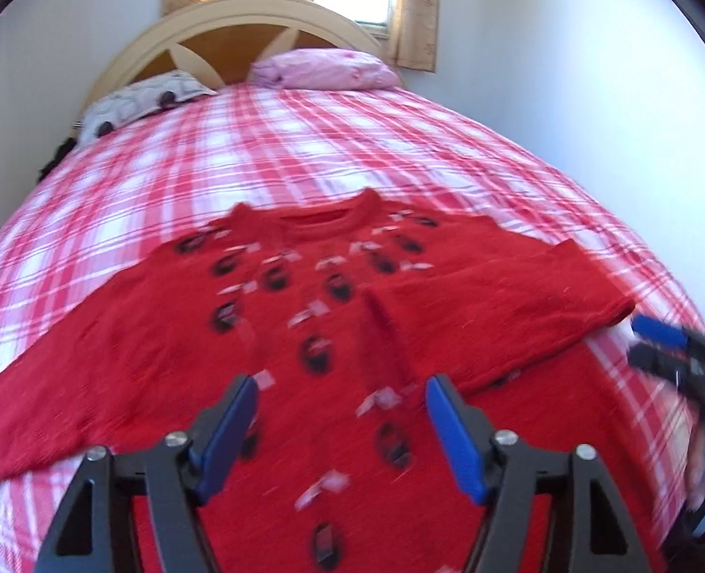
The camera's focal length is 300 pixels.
What's the camera's distance to the pink pillow at (325, 70)? (in mm) A rough figure will do. Use a full sentence. Answer: From the viewpoint of this photo, the pink pillow at (325, 70) is 882 mm away.
From the red-and-white plaid cover at (301, 140), how far is the patterned pillow at (140, 99)? (in mm) A rough figure will do. Use a full sentence. Answer: From the red-and-white plaid cover at (301, 140) to the patterned pillow at (140, 99) it is 798 mm.
Is distance camera to the red-and-white plaid cover at (301, 140) smaller than 200 mm? Answer: no
is the spot at (491, 411) closer than 90 mm to the camera Answer: no
What's the depth to the patterned pillow at (140, 99)? (in mm) A rough figure will do. Use a full sentence. Answer: From where the picture was taken, the patterned pillow at (140, 99) is about 689 mm away.
Given the spot at (357, 131) and the red knitted sweater at (164, 321), return the one closer to the camera. Use a full sentence. Answer: Comparing the spot at (357, 131) and the red knitted sweater at (164, 321), the smaller distance from the camera belongs to the red knitted sweater at (164, 321).
Camera-to-spot at (391, 286) range? (in mm) A rough figure will do. Use a full sentence. Answer: The distance between the camera and the spot at (391, 286) comes out to 209 mm.
